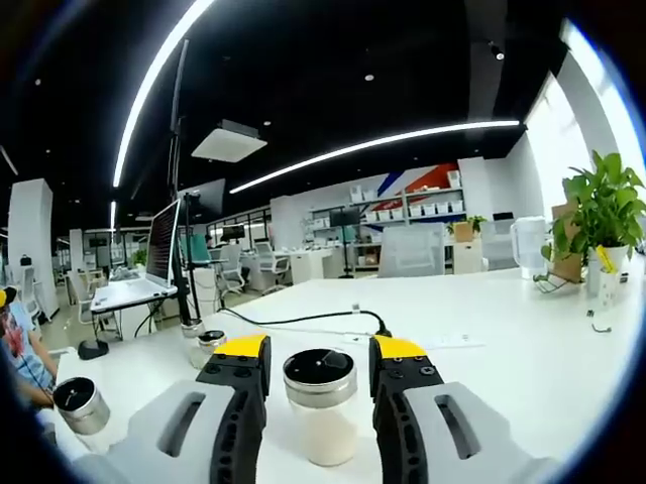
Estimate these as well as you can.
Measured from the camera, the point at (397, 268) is 133 cm away.
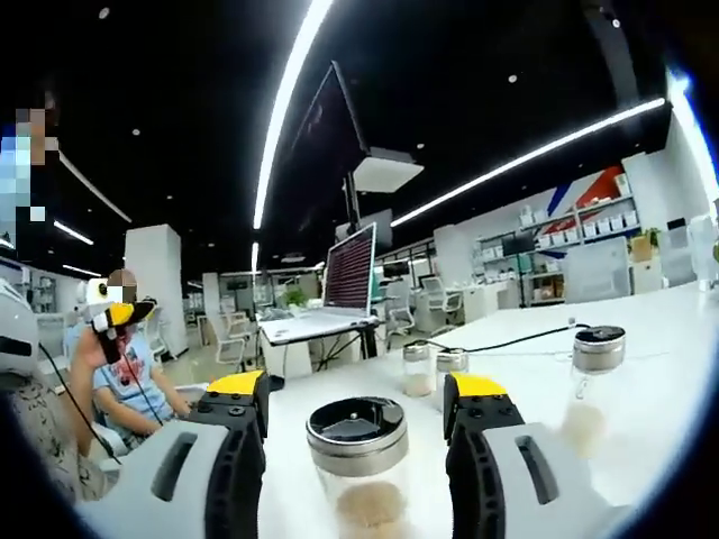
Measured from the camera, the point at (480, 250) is 480 cm away.
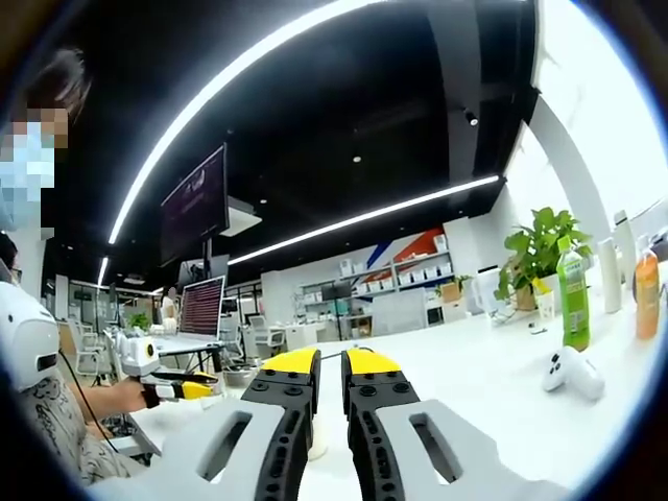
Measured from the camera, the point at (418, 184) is 381 cm away.
